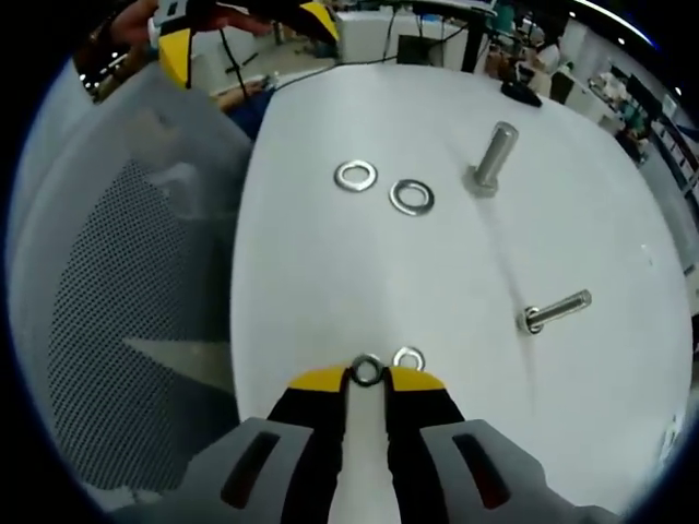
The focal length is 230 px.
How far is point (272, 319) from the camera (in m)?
0.138
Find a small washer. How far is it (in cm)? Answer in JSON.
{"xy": [351, 186], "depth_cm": 17.8}
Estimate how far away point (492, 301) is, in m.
0.136
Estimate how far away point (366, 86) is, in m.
0.265
